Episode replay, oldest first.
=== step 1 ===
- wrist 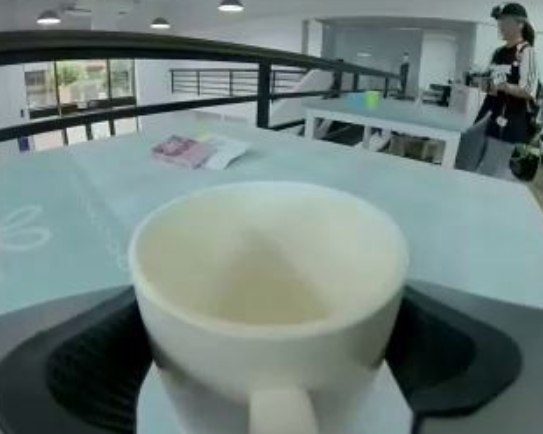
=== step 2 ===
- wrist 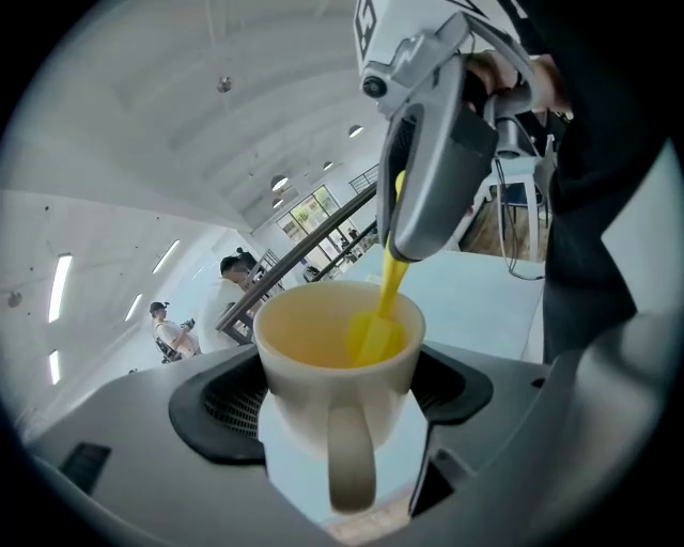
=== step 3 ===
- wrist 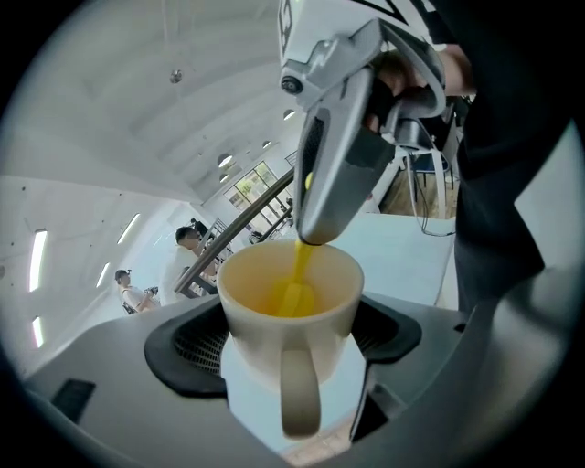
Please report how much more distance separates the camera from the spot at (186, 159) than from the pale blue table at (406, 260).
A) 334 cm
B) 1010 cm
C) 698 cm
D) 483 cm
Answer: A
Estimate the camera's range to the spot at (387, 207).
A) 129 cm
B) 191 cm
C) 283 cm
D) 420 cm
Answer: A
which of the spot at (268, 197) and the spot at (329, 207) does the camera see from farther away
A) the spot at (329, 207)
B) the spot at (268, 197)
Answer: B
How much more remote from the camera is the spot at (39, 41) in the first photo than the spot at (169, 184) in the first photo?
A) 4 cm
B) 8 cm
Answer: B
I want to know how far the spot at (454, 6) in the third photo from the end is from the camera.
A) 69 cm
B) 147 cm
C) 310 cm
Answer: C
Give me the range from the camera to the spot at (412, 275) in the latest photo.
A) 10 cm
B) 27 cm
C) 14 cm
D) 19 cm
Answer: B
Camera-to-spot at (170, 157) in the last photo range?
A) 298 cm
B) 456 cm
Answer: A
